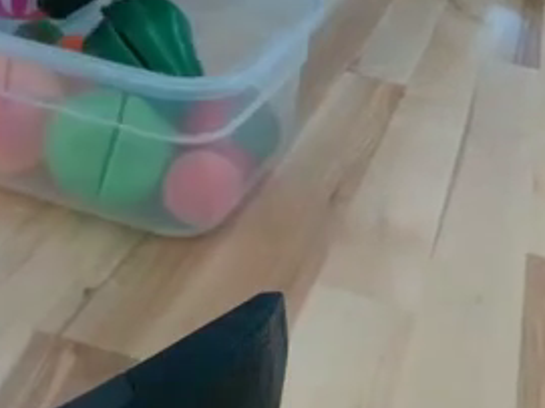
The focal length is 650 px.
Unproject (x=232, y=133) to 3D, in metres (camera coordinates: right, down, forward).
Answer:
(-0.014, -0.026, 0.251)

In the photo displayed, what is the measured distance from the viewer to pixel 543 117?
0.41 metres

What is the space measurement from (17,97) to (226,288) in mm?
105

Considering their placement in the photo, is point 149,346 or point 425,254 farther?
point 425,254

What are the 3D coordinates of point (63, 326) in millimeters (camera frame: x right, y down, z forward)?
(-74, 44, 253)

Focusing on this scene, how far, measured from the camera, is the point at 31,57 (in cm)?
23.9

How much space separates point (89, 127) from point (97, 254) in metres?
0.06

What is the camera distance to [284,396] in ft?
0.75

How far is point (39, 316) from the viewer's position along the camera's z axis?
10.09 inches

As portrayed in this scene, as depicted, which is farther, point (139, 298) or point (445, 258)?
point (445, 258)

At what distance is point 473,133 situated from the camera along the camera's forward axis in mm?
383

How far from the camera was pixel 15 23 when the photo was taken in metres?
0.28

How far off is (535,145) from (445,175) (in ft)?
0.25

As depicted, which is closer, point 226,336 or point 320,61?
point 226,336

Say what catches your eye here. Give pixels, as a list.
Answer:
- clear tub (256, 47)

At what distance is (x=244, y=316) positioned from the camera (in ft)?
0.32

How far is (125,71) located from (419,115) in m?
0.22

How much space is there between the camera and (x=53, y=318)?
0.26 metres
